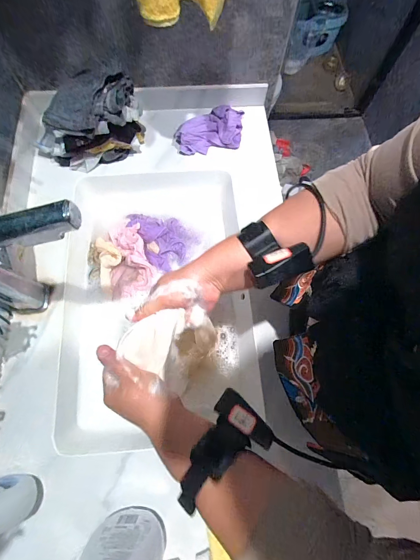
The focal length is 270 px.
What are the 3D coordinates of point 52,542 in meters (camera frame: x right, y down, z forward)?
(-0.227, 0.379, 0.395)

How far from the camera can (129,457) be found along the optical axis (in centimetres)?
43.0

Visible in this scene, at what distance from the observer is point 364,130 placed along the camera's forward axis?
1.668m

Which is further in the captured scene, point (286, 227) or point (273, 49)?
point (273, 49)

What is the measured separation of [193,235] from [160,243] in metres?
0.074

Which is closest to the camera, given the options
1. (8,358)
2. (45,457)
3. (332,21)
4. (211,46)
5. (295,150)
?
(45,457)

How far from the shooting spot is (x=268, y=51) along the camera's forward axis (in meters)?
0.572

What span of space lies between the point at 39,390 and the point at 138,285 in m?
0.250

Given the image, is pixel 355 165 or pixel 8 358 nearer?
pixel 355 165

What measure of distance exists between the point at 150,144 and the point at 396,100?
1.744 metres

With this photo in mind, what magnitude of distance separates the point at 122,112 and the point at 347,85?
1913 millimetres

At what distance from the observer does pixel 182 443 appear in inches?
11.25

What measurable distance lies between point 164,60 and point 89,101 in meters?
0.189

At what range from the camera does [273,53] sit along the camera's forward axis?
0.576 meters

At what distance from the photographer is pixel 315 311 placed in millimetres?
329

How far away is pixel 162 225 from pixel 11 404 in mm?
427

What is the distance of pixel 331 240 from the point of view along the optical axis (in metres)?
0.325

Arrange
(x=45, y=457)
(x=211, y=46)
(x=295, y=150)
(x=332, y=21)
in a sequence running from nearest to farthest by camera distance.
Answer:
1. (x=45, y=457)
2. (x=211, y=46)
3. (x=295, y=150)
4. (x=332, y=21)

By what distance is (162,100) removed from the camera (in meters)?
0.632

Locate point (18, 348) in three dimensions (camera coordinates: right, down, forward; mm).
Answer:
(-333, 118, 474)

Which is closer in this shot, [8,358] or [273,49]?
[8,358]

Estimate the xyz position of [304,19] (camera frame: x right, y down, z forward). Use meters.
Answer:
(0.583, -1.613, 1.696)

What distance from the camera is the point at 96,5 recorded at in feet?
1.576
